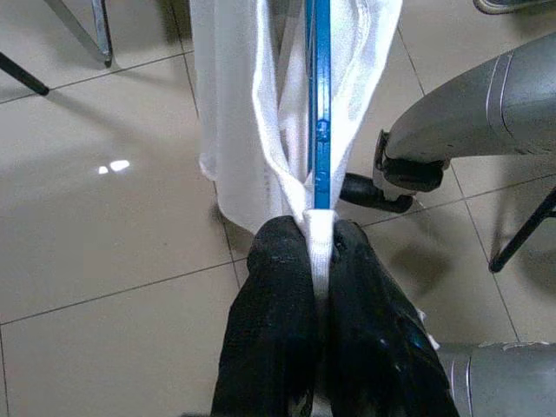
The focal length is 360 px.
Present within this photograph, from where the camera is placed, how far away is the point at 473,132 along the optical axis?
350 millimetres

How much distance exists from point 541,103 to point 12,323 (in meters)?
1.02

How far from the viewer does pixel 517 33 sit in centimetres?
94.7

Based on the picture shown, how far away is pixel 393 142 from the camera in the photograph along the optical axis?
0.51 m

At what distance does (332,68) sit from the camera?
10.0 cm

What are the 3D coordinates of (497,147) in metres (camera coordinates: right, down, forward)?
(0.212, -0.063, 0.343)

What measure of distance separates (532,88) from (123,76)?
35.01 inches

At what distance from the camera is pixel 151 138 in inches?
33.76

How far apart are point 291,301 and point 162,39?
101.1 cm

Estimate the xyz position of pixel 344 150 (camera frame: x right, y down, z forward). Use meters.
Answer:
(0.017, -0.016, 0.092)

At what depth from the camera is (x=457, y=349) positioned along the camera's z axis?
31.1 cm

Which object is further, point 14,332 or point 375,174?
point 14,332

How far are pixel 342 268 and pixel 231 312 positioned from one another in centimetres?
2.4

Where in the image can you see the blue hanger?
[320, 96]

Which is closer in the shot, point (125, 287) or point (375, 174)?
point (375, 174)

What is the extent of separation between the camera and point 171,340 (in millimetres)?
779

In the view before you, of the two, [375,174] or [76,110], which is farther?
[76,110]

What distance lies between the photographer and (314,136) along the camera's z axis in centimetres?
9.1
